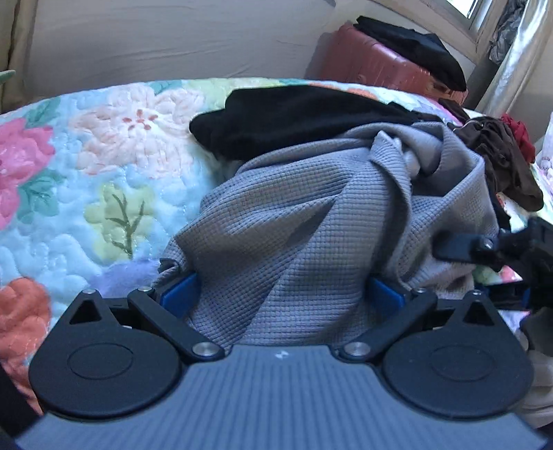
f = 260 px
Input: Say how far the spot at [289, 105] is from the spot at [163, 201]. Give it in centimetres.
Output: About 13.6 centimetres.
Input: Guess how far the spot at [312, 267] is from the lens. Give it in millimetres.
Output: About 110 millimetres.
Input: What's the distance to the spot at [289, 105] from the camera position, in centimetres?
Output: About 21.9 centimetres.
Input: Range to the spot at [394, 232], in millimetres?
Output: About 120 millimetres.
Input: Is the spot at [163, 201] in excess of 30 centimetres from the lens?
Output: No.
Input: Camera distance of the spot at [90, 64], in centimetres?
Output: About 40.4 centimetres.
